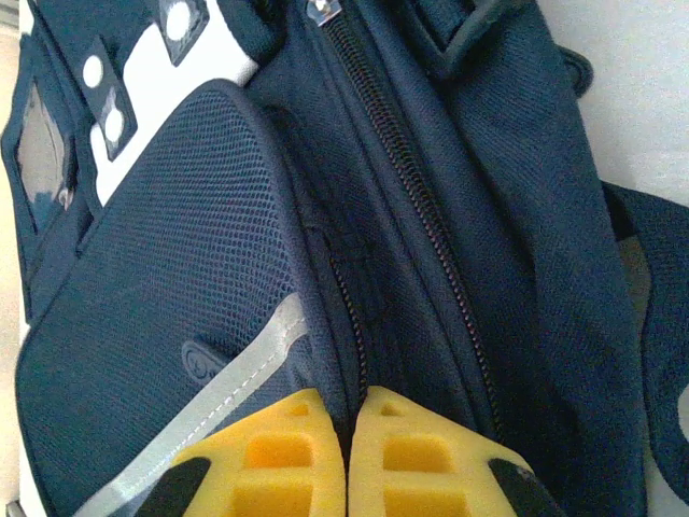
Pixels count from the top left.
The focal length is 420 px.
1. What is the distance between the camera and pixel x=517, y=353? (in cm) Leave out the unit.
11.6
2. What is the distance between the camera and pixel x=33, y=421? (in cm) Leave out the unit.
23.1
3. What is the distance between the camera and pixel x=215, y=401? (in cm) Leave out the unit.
12.9
